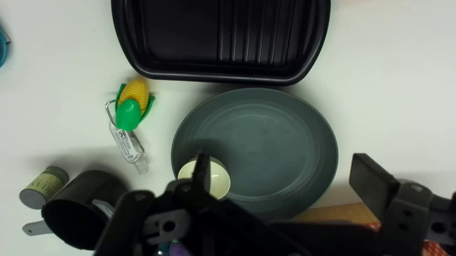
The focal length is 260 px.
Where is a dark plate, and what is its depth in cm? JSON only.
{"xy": [270, 142], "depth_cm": 41.7}
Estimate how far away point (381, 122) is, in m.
0.394
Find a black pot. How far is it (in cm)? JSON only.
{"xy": [89, 190], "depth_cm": 40.0}
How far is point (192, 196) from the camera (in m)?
0.110
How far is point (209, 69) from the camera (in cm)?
35.5
